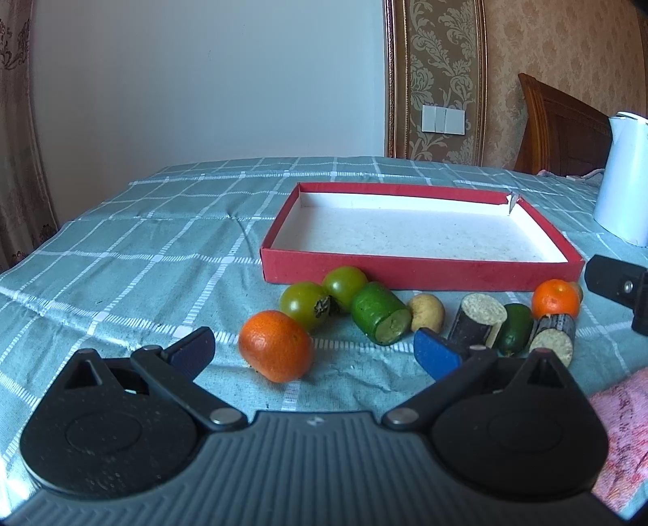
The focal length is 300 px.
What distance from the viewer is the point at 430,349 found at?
11.7 cm

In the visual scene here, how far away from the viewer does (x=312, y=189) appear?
398 mm

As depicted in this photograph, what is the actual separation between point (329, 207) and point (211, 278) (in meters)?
0.195

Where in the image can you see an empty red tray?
(405,274)

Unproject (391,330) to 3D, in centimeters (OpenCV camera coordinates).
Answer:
(5.0, 4.8, 18.7)

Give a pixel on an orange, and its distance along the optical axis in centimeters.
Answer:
[275, 351], 15.0 centimeters

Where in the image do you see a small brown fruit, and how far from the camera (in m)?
(425, 312), 0.187 m

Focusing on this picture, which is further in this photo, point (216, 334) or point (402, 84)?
point (402, 84)

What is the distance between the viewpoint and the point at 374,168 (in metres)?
0.607

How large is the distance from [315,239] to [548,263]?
0.238 meters

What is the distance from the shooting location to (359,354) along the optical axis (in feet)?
0.612

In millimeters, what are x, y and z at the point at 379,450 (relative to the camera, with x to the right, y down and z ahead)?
(13, 38, 49)

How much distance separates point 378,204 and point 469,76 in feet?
2.655

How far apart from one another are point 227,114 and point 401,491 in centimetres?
95.5

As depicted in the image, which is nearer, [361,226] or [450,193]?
[361,226]

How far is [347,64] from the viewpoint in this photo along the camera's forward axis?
777 millimetres

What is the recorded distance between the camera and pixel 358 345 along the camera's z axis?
0.193 metres

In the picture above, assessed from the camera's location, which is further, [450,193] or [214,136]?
[214,136]

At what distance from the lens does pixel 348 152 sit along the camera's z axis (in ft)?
2.983

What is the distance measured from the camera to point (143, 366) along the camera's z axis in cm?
7.7
